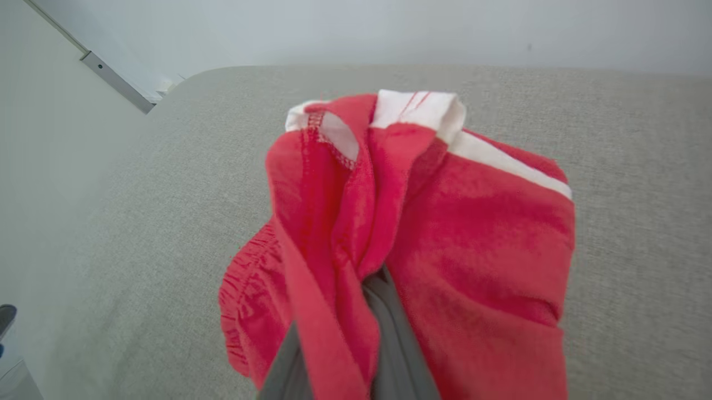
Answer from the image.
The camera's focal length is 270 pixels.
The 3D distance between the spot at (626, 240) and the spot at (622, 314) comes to 1.7 inches.
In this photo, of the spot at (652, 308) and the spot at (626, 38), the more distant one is the spot at (626, 38).
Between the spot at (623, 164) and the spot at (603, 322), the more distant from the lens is the spot at (623, 164).
